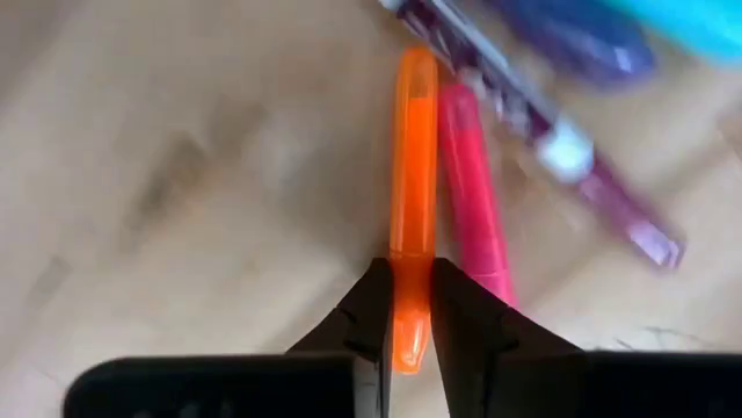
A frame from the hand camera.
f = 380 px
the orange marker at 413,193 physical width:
1cm
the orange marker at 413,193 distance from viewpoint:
9cm
